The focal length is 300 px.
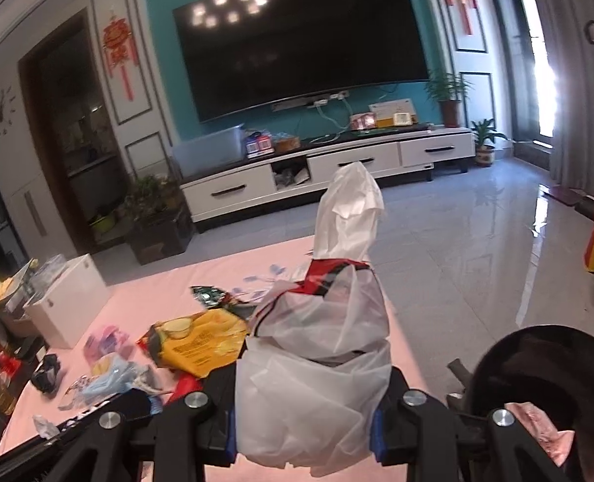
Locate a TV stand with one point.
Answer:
(327, 168)

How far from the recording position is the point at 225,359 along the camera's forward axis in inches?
12.18

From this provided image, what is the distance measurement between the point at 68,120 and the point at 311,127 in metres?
2.69

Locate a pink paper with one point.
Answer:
(546, 431)

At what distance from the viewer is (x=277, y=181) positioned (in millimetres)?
1983

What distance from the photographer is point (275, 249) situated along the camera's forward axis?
0.62 metres

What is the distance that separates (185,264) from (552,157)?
2633mm

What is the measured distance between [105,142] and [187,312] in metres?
3.43

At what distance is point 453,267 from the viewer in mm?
1076

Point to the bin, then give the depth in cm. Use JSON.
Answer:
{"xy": [558, 355], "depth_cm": 24.5}

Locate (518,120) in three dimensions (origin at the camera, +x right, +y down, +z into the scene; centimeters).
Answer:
(195.6, -113.7, 201.7)

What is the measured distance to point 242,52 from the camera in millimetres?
1783

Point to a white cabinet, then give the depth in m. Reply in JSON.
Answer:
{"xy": [67, 301], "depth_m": 0.480}

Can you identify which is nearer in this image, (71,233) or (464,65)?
(464,65)

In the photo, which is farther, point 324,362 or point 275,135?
point 275,135

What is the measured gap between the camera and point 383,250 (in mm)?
1310

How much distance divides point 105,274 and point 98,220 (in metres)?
1.26

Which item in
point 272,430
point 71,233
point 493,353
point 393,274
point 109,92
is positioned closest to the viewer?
point 272,430

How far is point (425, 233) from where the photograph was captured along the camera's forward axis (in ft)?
4.45

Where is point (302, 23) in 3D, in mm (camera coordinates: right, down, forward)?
(18, -1530, 1711)

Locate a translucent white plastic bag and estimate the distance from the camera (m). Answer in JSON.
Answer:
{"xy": [317, 365], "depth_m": 0.073}

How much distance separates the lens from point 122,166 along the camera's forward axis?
2131mm
